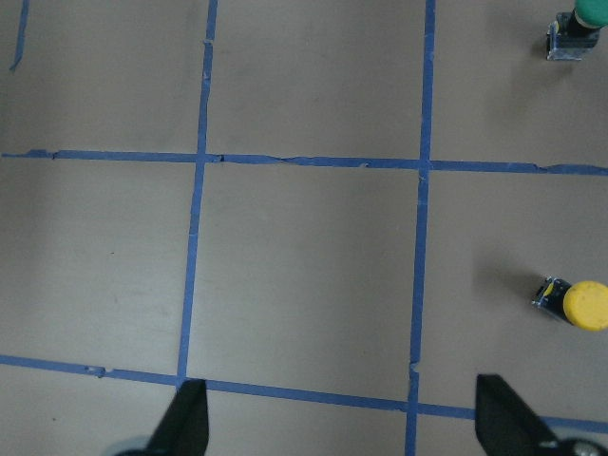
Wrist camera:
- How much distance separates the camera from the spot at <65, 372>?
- approx. 0.490 metres
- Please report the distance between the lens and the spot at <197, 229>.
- approx. 0.479 metres
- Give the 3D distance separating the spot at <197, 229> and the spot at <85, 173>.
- approx. 0.151 metres
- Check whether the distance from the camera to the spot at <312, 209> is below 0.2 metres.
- nope
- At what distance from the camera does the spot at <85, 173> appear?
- approx. 0.505 metres
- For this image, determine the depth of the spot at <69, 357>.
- approx. 0.490 metres
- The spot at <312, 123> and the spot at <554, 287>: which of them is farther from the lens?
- the spot at <312, 123>
